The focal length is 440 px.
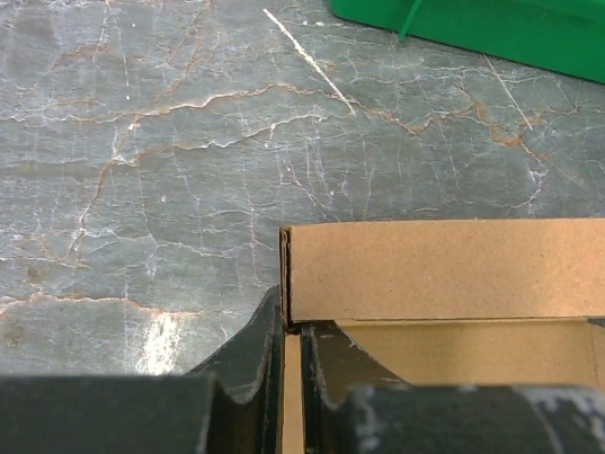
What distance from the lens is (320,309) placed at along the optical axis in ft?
0.344

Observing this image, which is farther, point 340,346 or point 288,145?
point 288,145

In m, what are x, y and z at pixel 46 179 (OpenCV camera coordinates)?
(-0.110, -0.020, 0.190)

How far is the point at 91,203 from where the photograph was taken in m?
0.189

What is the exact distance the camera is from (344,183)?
0.203m

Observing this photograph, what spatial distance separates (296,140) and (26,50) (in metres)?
0.131

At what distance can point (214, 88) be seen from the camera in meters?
0.208

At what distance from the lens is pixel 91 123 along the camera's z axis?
0.648 ft

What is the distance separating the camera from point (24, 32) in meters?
0.205

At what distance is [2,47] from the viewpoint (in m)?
0.202

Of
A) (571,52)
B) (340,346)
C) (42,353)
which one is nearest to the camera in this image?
(340,346)

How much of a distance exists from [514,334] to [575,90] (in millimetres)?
133

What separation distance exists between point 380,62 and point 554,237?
0.460 feet

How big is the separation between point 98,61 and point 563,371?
0.248 meters

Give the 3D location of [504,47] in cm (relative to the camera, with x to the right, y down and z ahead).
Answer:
(9.8, -8.7, 21.6)

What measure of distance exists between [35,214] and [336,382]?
16.6cm

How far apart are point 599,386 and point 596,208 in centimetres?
21.7

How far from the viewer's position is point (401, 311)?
0.345 feet

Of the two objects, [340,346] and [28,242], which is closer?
[340,346]

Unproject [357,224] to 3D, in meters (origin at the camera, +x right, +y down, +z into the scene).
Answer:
(0.014, 0.000, 0.111)

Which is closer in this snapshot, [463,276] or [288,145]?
[463,276]

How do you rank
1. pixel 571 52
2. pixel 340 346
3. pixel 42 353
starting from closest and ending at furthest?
pixel 340 346, pixel 42 353, pixel 571 52

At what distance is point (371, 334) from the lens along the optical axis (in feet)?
0.592
